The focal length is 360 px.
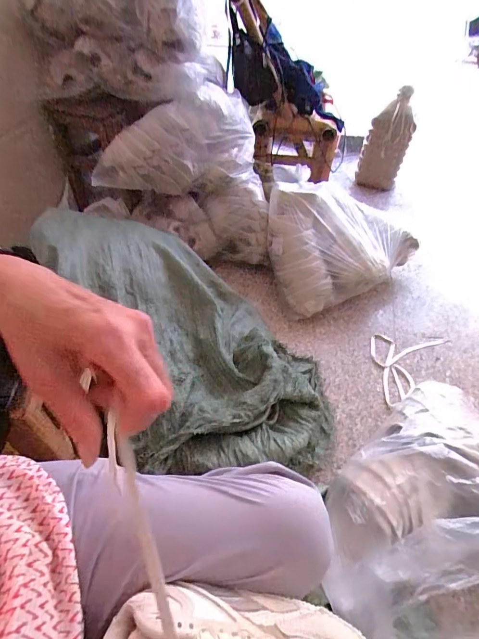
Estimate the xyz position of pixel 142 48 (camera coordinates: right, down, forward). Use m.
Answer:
(-0.219, -0.610, 0.813)

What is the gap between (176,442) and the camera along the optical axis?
0.747 m

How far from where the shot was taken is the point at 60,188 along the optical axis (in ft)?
3.784

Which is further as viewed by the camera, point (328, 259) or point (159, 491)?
point (328, 259)

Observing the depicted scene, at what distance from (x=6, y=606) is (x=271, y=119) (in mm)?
1453

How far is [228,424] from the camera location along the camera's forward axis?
76.1 centimetres

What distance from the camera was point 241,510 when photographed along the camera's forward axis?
0.342 m

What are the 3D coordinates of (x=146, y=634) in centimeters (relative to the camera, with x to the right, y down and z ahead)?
(-6.7, 22.7, 26.0)

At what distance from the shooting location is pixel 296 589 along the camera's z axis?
1.054 feet

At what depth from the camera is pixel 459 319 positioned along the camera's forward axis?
3.652ft

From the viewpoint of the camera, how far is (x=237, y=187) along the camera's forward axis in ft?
3.651

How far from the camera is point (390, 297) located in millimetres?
1193

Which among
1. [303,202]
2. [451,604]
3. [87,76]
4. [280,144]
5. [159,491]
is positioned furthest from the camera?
[280,144]

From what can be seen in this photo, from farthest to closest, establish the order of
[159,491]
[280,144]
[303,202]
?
[280,144] > [303,202] > [159,491]

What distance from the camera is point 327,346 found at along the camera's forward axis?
105.1 centimetres

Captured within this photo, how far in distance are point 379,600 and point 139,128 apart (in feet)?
3.499

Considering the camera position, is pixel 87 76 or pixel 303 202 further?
pixel 303 202

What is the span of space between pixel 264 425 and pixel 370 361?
39.5 centimetres

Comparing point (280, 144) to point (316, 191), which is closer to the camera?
point (316, 191)

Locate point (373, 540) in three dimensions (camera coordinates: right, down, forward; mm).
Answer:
(223, 367, 601)

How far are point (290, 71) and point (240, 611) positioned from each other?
1357 mm

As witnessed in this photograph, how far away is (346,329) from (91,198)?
3.038ft

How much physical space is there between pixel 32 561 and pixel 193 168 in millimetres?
957
